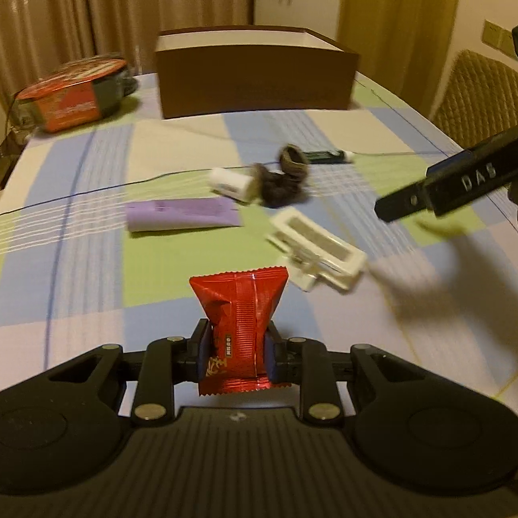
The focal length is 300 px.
Prompt: The length of the purple tube is what? In inches, please. Answer in JSON.
Response: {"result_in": 4.3}

Prompt: How far does the checked tablecloth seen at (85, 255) lie from the point of view of this shot? In inches, please. Answer in JSON.
Response: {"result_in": 10.4}

Prompt: If I'm looking through this camera, how far away is the red snack packet? In inches, please. Answer in JSON.
Response: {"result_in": 5.4}

